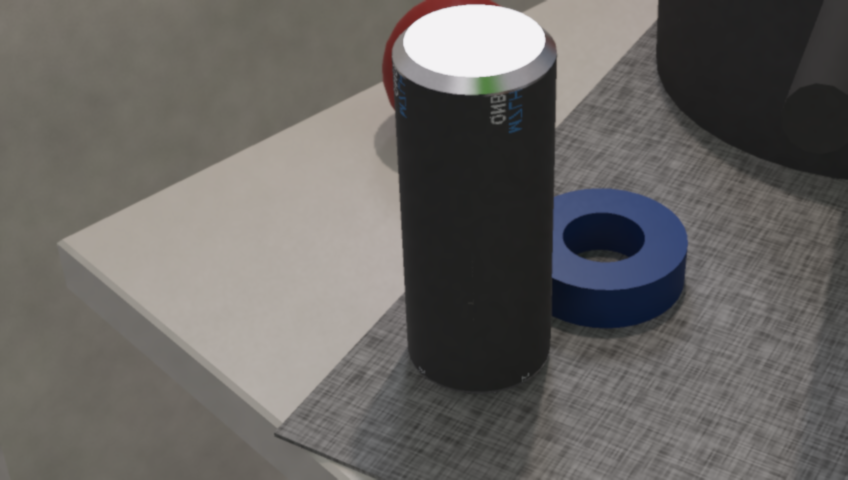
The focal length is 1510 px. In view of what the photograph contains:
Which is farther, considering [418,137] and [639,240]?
[639,240]

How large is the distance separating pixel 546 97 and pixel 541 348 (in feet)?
0.349

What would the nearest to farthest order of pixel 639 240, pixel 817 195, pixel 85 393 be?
pixel 639 240
pixel 817 195
pixel 85 393

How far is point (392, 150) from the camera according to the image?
67.7cm

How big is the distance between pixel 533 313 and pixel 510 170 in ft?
0.217

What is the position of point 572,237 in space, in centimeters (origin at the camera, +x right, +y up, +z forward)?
(5.9, 0.1, 60.2)

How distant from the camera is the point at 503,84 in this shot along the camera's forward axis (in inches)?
18.35

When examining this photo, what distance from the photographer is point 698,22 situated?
25.71 inches

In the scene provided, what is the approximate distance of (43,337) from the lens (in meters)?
0.797

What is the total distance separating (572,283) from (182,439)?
41.1 centimetres

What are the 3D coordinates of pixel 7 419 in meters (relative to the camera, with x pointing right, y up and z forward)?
(-0.222, -0.096, 0.806)

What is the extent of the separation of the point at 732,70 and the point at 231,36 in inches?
10.94

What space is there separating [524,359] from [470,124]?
0.105 m

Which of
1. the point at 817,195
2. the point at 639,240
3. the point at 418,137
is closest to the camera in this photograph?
the point at 418,137

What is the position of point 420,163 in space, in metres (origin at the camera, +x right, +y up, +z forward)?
(-0.001, 0.025, 0.489)

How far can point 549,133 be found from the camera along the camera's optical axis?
0.491 meters

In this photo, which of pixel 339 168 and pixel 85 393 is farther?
pixel 85 393

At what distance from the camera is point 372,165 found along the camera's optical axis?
0.668 meters

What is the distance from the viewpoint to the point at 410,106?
479 millimetres

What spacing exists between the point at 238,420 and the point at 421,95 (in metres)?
0.163

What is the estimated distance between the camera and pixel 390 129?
2.267ft

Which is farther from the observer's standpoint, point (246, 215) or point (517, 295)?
point (246, 215)

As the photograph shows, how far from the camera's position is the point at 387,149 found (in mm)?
678
